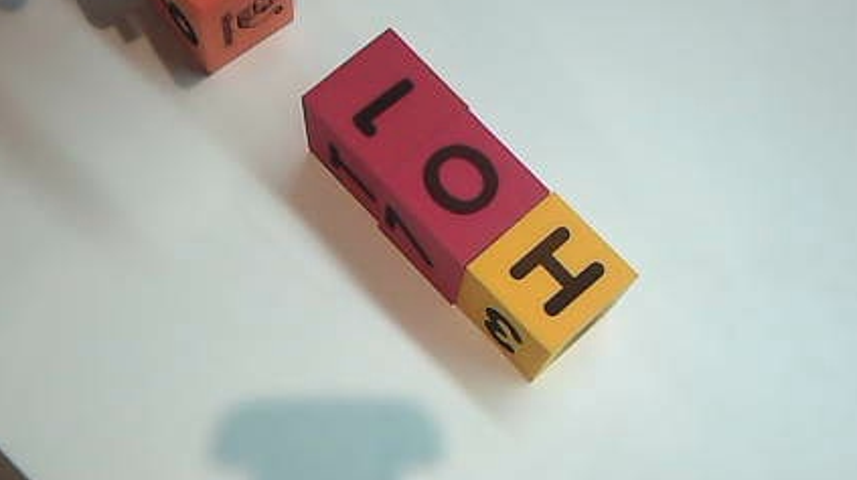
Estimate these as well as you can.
1. Width of the yellow block seen at x=548, y=276 please. (Unit: mm) No need to be exact.
60 mm
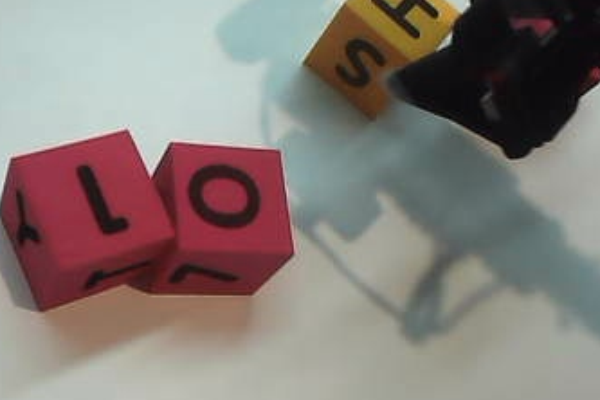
2. Width of the pink block seen at x=81, y=208 please. (Unit: mm) No need to be exact.
64 mm
